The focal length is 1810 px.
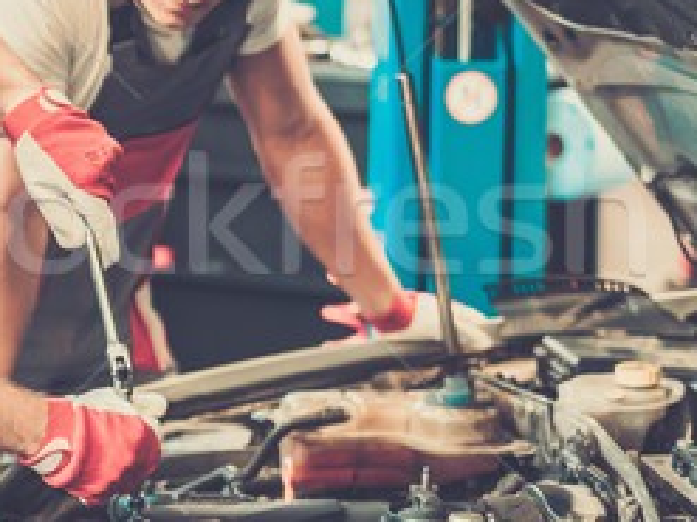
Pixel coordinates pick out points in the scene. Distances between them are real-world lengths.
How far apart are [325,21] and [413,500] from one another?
4799mm

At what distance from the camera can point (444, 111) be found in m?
4.21

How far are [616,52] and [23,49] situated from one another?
2.86ft

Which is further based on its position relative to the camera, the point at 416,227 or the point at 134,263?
the point at 416,227

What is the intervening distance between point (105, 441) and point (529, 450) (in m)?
0.59

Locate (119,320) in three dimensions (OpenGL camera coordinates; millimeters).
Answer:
(-395, -103, -3112)

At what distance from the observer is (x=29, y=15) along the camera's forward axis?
2602 millimetres

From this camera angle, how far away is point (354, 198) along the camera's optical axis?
3067 mm

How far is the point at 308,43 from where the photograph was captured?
5397 mm

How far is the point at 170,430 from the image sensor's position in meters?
2.43

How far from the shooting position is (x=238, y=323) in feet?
16.6

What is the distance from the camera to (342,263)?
304cm

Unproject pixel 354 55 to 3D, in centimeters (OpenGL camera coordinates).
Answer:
(2, 61, -535)

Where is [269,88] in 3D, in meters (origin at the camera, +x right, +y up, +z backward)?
(-0.13, 0.29, -3.07)

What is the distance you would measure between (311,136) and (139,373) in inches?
22.6

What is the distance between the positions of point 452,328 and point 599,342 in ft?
0.70

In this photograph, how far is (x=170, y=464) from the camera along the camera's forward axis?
2.33 meters

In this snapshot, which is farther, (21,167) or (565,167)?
(565,167)

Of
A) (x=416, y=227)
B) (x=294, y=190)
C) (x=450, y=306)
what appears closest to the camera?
(x=450, y=306)

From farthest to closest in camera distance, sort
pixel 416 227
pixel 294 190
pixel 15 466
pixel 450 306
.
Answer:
1. pixel 416 227
2. pixel 294 190
3. pixel 450 306
4. pixel 15 466

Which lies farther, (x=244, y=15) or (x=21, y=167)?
(x=244, y=15)

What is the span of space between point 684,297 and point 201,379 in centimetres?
79

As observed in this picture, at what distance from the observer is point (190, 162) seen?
16.6ft
